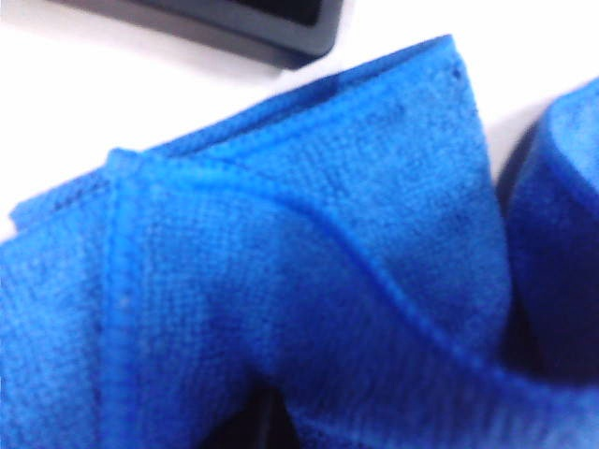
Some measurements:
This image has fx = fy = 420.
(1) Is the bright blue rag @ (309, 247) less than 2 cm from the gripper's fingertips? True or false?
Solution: false
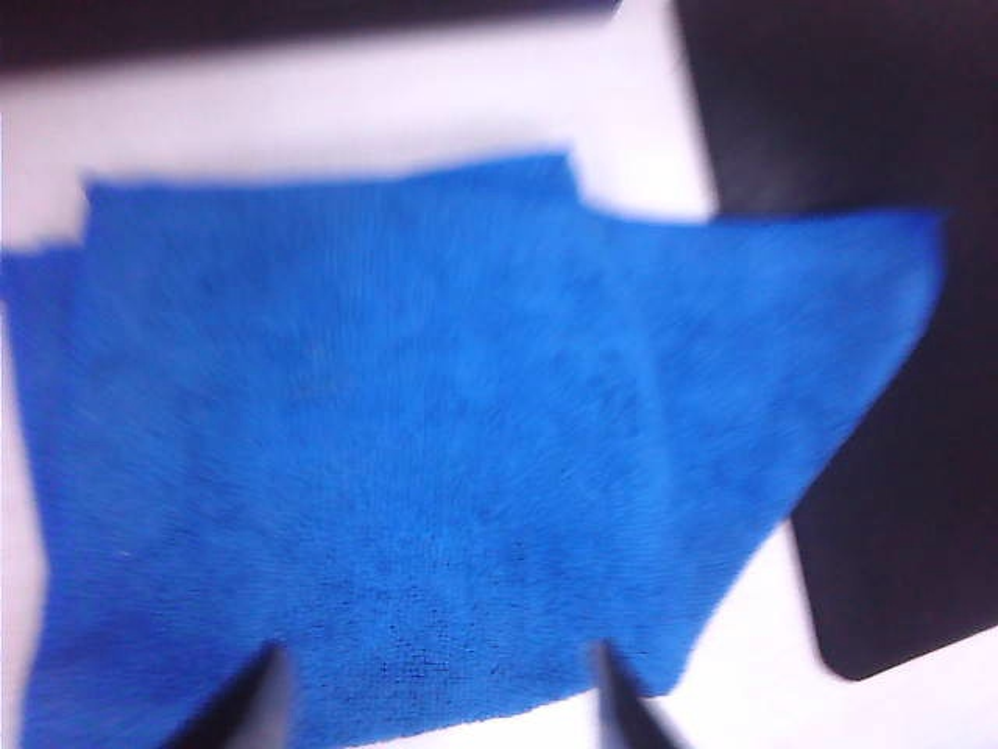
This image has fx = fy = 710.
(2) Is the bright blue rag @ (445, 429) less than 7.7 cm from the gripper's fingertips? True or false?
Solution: false
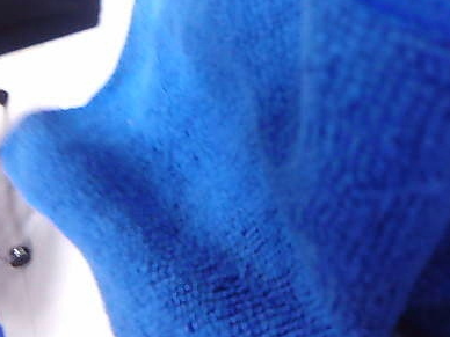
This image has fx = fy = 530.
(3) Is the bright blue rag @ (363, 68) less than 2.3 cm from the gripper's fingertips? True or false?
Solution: false
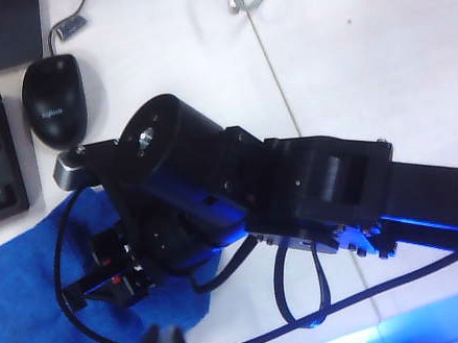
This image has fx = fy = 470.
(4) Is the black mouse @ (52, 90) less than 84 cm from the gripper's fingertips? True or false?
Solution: true
